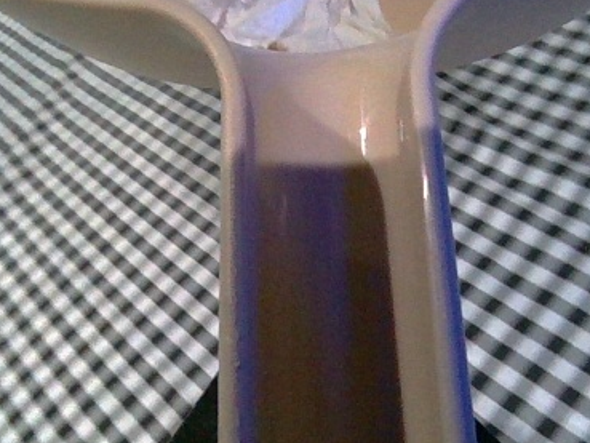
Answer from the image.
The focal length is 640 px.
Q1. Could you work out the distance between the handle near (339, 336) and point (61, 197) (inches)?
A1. 19.5 in.

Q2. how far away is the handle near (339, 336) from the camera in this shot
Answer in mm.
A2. 94 mm.

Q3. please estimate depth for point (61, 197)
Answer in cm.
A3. 54.1 cm.

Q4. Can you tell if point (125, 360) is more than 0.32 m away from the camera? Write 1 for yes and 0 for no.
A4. 1

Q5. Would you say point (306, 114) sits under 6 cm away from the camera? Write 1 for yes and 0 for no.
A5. 0

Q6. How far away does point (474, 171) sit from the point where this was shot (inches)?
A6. 17.4 in.

